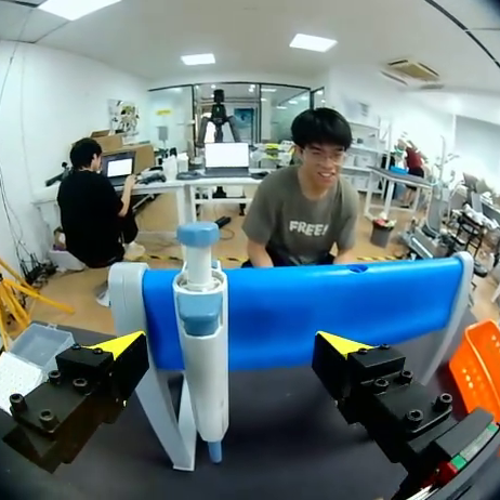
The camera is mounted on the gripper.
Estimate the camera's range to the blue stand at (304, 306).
12.6cm
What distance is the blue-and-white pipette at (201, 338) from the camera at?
9.5cm
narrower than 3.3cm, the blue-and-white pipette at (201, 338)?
yep
